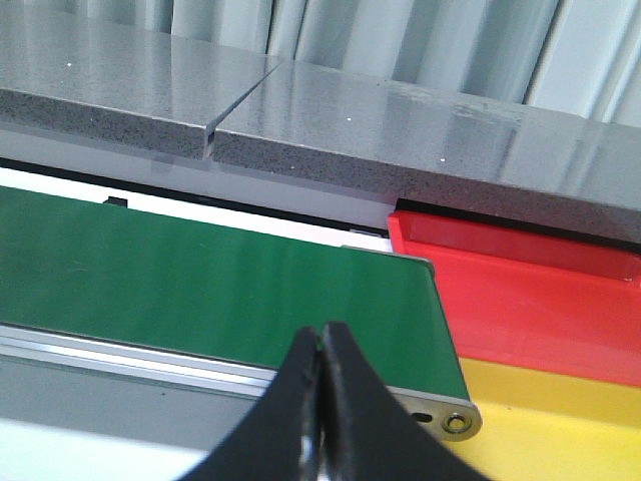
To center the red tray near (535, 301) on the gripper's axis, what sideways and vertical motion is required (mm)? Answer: 216mm right, 169mm down
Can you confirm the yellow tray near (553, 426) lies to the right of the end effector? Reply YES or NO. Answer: YES
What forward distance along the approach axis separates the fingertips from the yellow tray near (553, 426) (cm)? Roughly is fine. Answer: 17cm
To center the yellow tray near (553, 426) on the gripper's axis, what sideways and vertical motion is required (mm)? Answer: 162mm right, 178mm down
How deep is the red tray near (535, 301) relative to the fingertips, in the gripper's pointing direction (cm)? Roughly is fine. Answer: 34cm
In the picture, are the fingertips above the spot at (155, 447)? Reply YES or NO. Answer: YES
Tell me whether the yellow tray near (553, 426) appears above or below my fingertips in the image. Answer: below
